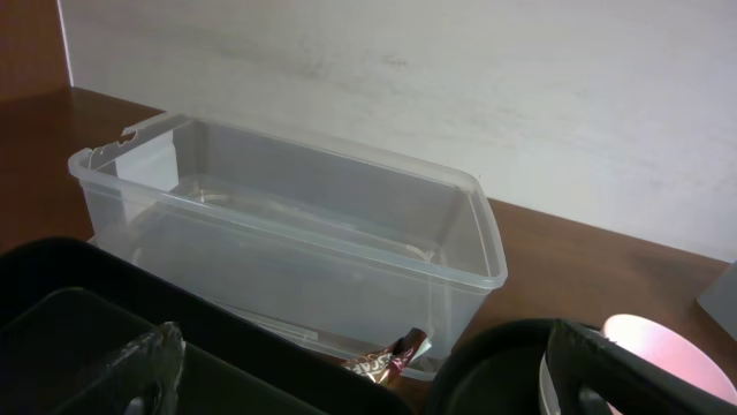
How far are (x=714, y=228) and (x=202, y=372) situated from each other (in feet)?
2.54

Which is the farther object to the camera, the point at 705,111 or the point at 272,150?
the point at 705,111

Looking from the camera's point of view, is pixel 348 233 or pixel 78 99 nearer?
pixel 348 233

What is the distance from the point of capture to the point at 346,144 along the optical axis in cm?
60.4

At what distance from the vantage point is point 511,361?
1.060 feet

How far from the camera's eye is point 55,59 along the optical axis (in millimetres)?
592

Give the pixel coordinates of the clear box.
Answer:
(288, 241)

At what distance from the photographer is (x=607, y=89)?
534mm

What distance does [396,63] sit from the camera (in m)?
0.55

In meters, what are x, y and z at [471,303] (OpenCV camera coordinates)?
(0.073, 0.068, 0.265)

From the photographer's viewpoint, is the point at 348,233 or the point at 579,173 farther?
the point at 579,173

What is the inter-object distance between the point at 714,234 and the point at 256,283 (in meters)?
0.74

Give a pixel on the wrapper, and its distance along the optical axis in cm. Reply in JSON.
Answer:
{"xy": [386, 357], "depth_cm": 26.2}

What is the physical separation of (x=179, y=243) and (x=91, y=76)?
52.7cm

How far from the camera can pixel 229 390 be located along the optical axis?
0.769 ft

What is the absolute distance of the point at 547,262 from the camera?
498mm

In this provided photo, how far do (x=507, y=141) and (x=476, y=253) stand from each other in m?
0.33

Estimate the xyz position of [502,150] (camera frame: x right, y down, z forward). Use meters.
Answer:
(0.212, -0.092, 0.593)

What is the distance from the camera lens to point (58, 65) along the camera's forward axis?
59.9cm
